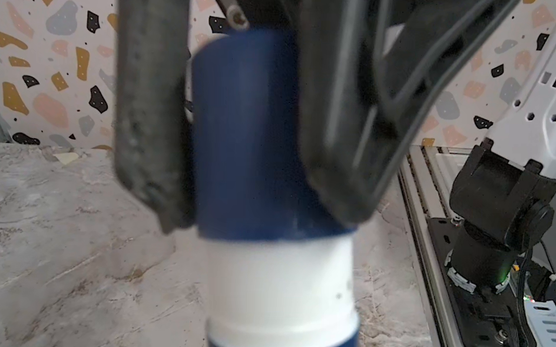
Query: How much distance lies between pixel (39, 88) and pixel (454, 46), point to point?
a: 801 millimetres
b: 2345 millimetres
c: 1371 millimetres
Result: a
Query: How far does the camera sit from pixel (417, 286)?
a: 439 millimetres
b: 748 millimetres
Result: a
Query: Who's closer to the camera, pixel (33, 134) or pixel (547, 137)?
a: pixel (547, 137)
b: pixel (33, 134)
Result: a
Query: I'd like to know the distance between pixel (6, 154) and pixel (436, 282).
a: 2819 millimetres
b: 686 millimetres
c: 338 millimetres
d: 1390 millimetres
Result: b
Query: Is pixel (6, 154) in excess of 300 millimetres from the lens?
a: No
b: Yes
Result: b
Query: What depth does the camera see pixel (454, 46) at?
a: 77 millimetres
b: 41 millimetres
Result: a
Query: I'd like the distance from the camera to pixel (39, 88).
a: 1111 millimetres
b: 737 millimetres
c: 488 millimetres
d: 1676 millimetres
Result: b
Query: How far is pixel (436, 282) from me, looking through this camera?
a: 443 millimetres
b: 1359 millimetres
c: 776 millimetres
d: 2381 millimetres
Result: a
